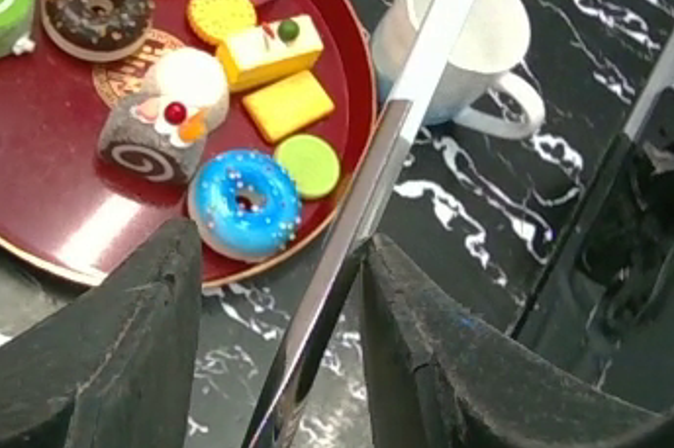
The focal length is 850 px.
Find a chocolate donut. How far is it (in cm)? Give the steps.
Position in the image: (95, 2)
Edge pixels: (44, 12), (151, 12)
Size in pixels = 151 - 44 = 107 px
True size ~ 6.6 cm
Depth = focal length * true size / size in pixels = 850 * 6.6 / 107 = 52.4 cm
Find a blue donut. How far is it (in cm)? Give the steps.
Position in the image: (245, 200)
Edge pixels: (220, 154), (270, 256)
Size in pixels = sqrt((270 - 220)**2 + (256 - 154)**2) = 114 px
True size ~ 6.8 cm
Depth = focal length * true size / size in pixels = 850 * 6.8 / 114 = 50.7 cm
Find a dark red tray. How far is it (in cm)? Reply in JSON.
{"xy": [2, 120], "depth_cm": 51.1}
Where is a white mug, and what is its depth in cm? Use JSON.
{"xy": [492, 42], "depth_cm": 55.2}
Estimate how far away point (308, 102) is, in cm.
57.1
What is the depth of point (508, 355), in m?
0.089
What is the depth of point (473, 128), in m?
0.619
